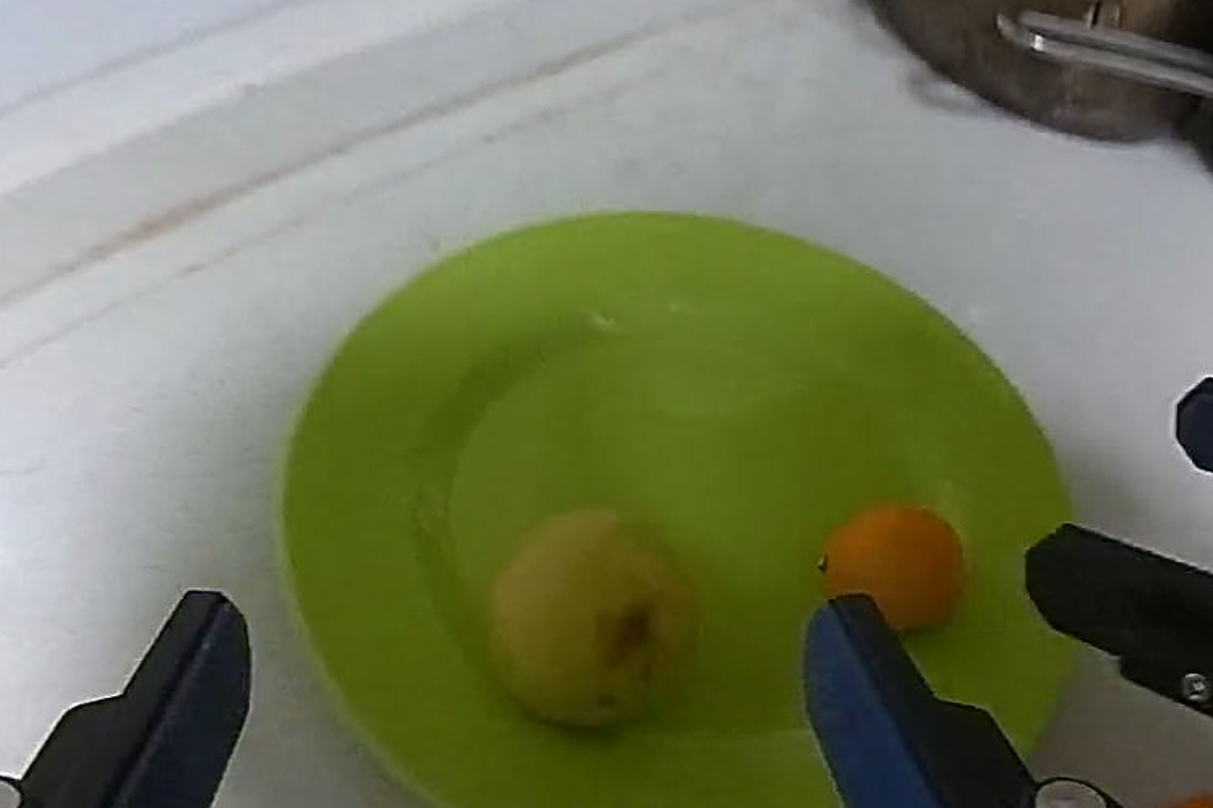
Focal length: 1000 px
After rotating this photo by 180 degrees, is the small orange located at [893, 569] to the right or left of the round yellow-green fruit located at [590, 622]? left
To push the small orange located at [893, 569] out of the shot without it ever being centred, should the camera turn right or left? left
